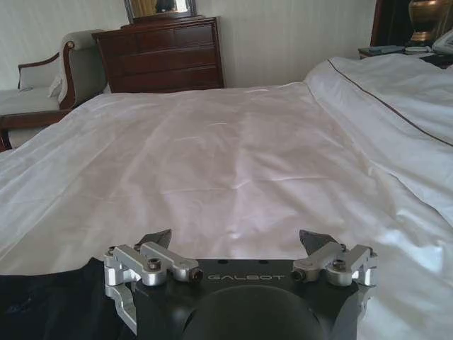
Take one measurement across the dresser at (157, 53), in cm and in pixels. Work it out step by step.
Real size: about 113.1 cm
Edges: (101, 58), (219, 49)
Apparent size = sqrt((219 - 101)^2 + (58 - 49)^2) = 118 px
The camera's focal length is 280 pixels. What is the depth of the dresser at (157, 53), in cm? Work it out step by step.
Distance = focal length * real size / apparent size = 280 * 113.1 / 118 = 268.4 cm
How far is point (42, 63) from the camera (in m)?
3.055
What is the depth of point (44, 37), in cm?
299.9
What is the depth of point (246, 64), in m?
3.048
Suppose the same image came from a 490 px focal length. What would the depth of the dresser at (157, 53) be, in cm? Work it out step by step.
Distance = focal length * real size / apparent size = 490 * 113.1 / 118 = 469.7 cm
